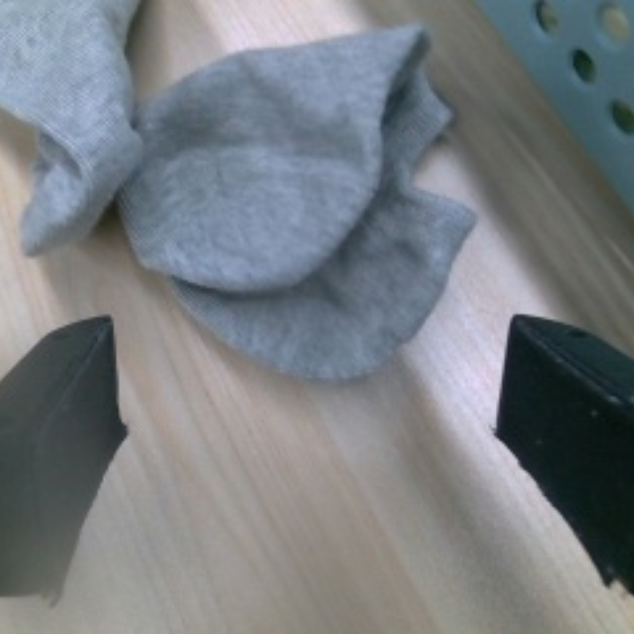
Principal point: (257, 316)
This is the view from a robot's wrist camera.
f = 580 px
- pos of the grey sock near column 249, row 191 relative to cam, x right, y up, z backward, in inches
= -0.1, 1.2, -5.7
